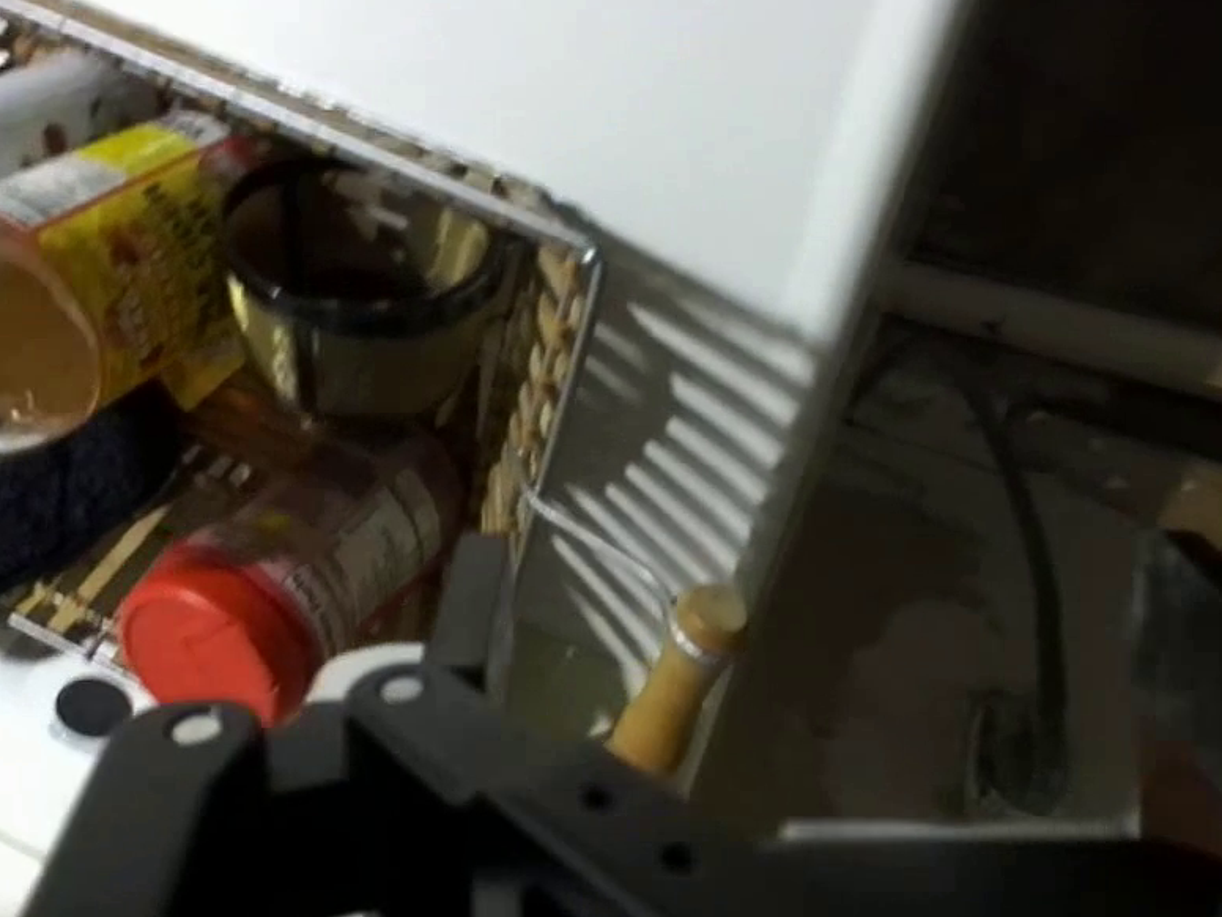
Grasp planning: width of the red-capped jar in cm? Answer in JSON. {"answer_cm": 6.3}
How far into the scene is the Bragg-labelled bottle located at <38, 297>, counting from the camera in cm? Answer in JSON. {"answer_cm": 32.5}
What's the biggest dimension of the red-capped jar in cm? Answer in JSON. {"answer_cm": 13.5}
